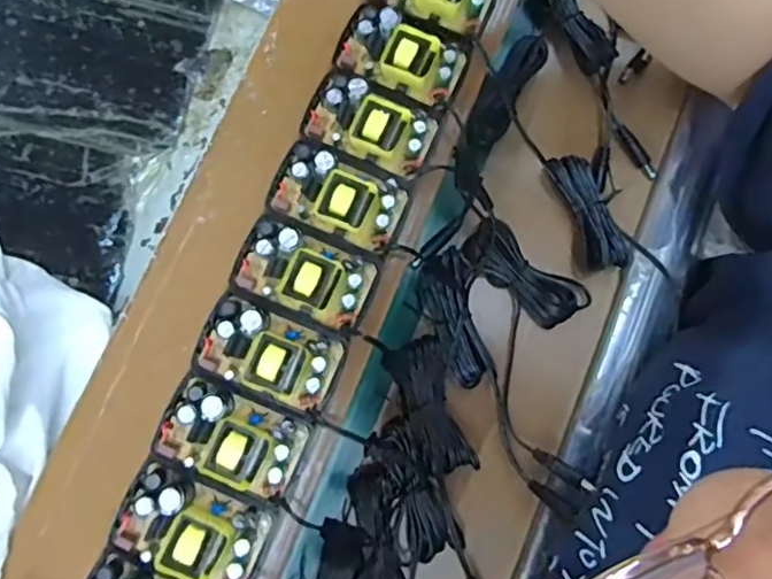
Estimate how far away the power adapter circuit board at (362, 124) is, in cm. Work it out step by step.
Endpoints: (312, 99), (430, 149)
Real span ~ 6.7 cm
Span in pixels = sqrt((430 - 312)**2 + (149 - 99)**2) = 128 px
Focal length ~ 650 px
Depth = focal length * real span / span in pixels = 650 * 6.7 / 128 = 34.0 cm
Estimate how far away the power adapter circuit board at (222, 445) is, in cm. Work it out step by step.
Endpoints: (166, 409), (296, 469)
Real span ~ 6.7 cm
Span in pixels = sqrt((296 - 166)**2 + (469 - 409)**2) = 143 px
Depth = focal length * real span / span in pixels = 650 * 6.7 / 143 = 30.5 cm
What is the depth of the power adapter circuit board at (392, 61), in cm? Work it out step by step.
Endpoints: (344, 30), (460, 77)
Real span ~ 6.7 cm
Span in pixels = sqrt((460 - 344)**2 + (77 - 30)**2) = 125 px
Depth = focal length * real span / span in pixels = 650 * 6.7 / 125 = 34.8 cm
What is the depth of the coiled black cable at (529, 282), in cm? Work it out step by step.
Endpoints: (470, 235), (572, 317)
Real span ~ 7.7 cm
Span in pixels = sqrt((572 - 470)**2 + (317 - 235)**2) = 131 px
Depth = focal length * real span / span in pixels = 650 * 7.7 / 131 = 38.2 cm
